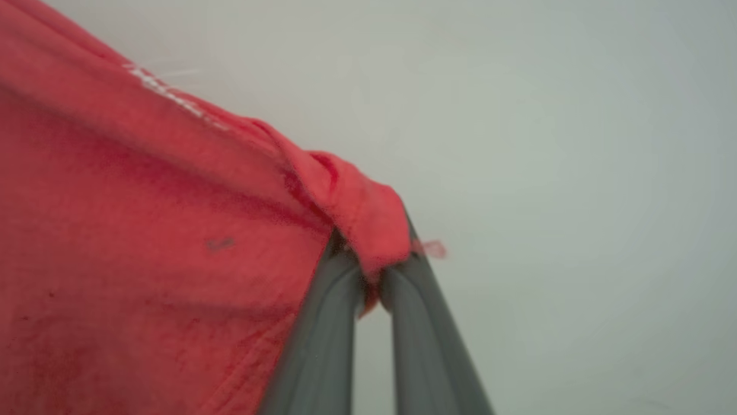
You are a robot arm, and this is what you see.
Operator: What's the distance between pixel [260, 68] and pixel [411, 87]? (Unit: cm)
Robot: 11.5
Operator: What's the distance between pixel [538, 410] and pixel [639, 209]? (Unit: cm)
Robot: 23.2
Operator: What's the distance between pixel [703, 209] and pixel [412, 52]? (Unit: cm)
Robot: 27.6
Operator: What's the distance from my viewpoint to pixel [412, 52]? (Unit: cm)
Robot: 26.7
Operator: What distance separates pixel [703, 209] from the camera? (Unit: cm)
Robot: 30.5
